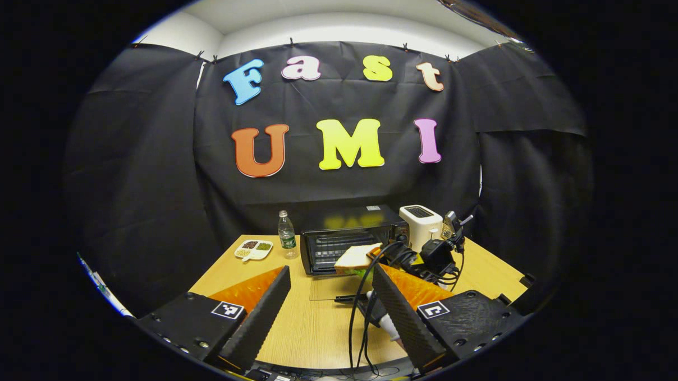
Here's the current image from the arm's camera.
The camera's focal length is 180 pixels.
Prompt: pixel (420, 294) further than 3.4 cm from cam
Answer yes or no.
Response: yes

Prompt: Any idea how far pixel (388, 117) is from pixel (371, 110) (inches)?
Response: Roughly 4.0 in in a straight line.

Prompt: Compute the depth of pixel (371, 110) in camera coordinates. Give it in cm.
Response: That's 86.9 cm.

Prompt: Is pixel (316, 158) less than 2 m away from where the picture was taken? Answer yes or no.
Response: yes

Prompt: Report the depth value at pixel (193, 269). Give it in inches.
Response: 24.3 in or so.

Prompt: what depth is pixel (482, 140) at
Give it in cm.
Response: Somewhere near 80.9 cm.

